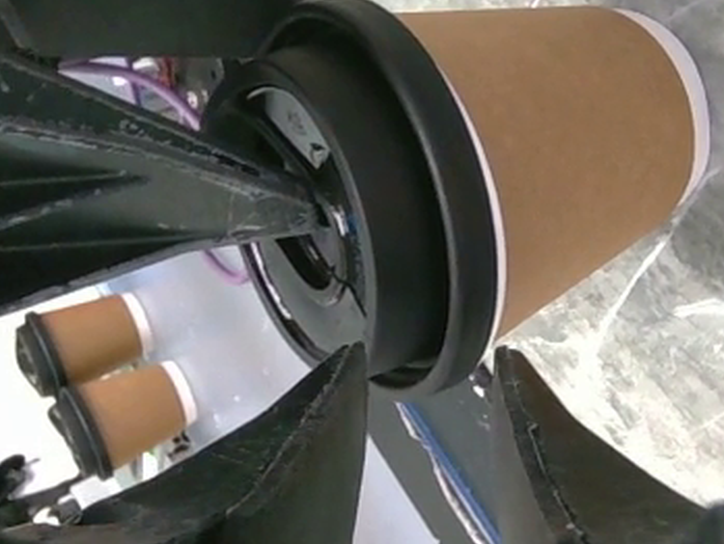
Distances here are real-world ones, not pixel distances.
straight-line distance the spot at pixel [652, 152] to the spot at pixel [140, 38]:
0.125 meters
the spot at pixel [444, 48] range from camera:
0.158 meters
the spot at pixel [652, 152] camera range:
0.185 meters
depth at the spot at pixel [214, 243]:
0.176 meters
the spot at pixel [347, 9] observed depth:
0.159 meters
estimated 3D distance, the spot at pixel [214, 243] to the spot at pixel [444, 48]:
0.063 meters
camera range to the spot at pixel [399, 304]:
0.154 meters
